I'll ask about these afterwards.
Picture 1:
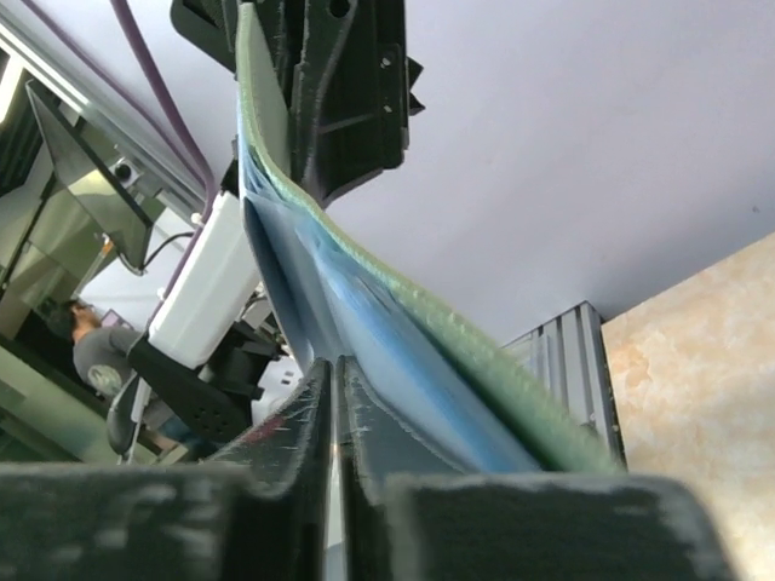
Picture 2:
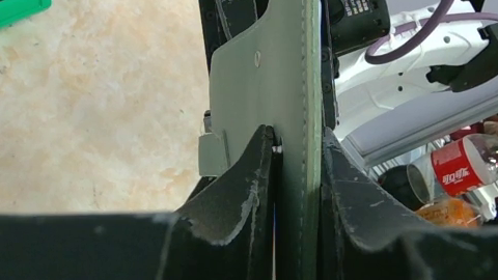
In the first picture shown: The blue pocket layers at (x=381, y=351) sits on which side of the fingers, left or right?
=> right
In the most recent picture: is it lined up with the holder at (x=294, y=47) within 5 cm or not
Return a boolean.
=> true
